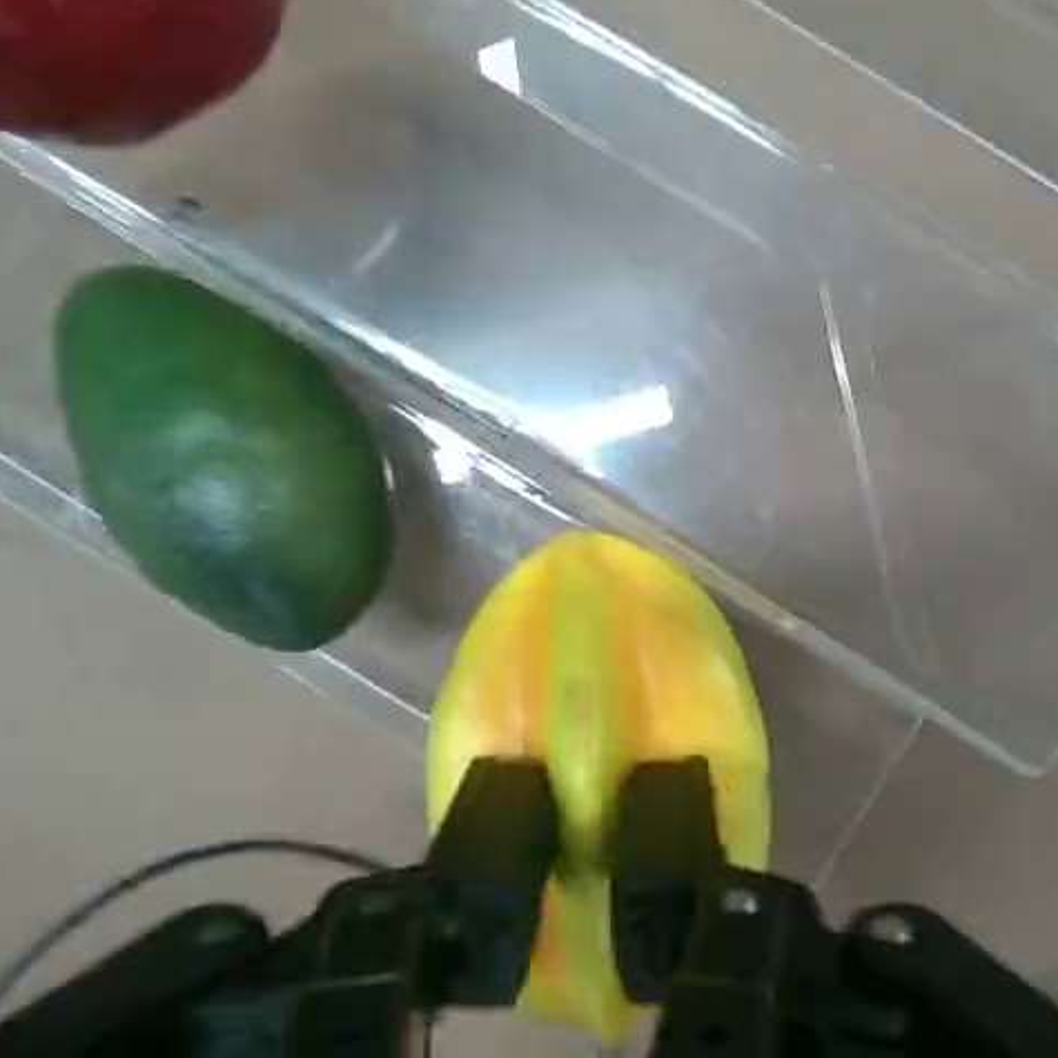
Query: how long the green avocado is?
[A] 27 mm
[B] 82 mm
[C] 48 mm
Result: [B]
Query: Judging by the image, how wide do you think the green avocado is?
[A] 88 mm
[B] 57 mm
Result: [B]
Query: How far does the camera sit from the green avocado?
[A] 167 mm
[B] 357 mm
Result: [A]
